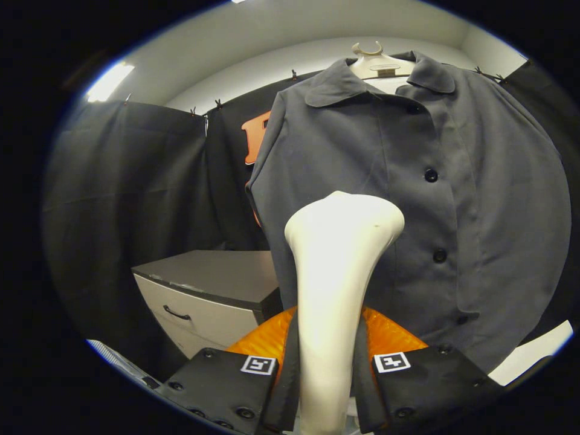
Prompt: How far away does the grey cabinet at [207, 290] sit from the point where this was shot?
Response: 12.1 inches

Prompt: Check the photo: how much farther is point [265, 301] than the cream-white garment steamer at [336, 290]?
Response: 6.2 inches

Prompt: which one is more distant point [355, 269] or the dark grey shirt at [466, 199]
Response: The dark grey shirt at [466, 199]

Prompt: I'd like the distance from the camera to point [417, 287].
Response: 6.6 inches

